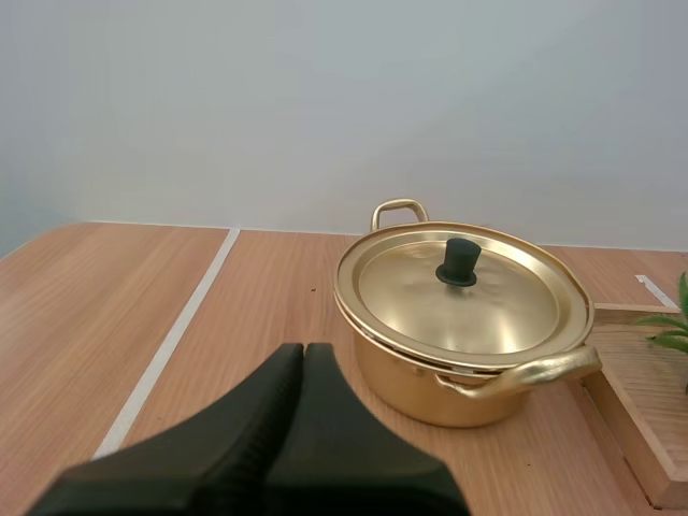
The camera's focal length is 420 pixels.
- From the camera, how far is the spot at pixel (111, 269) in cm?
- 41.6 centimeters
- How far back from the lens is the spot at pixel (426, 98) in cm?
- 41.5 centimeters
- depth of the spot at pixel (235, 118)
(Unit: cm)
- 43.3 centimeters
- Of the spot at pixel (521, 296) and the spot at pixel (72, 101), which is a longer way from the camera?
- The spot at pixel (72, 101)
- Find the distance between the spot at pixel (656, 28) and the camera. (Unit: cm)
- 37.5 centimeters
